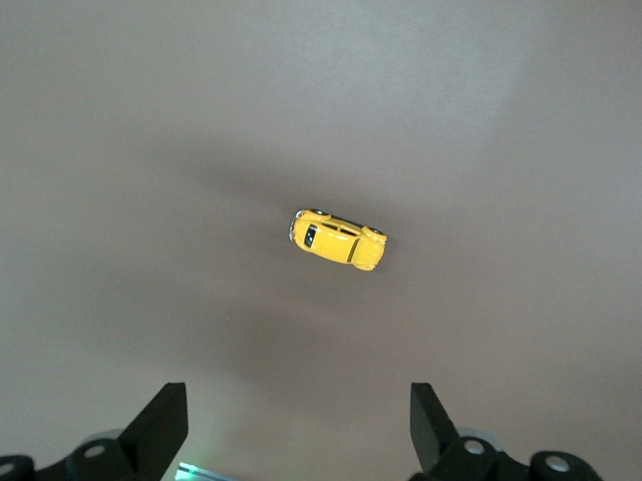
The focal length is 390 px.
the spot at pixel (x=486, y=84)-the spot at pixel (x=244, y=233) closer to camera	The spot at pixel (x=486, y=84)
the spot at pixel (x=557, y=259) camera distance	457 millimeters
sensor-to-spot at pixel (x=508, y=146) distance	418 millimeters
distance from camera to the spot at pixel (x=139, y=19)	388 millimeters
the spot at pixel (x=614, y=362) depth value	500 millimeters
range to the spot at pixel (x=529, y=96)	400 millimeters
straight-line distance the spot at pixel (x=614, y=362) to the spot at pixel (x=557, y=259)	175 millimeters
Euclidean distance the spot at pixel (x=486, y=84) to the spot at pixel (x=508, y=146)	70 millimeters
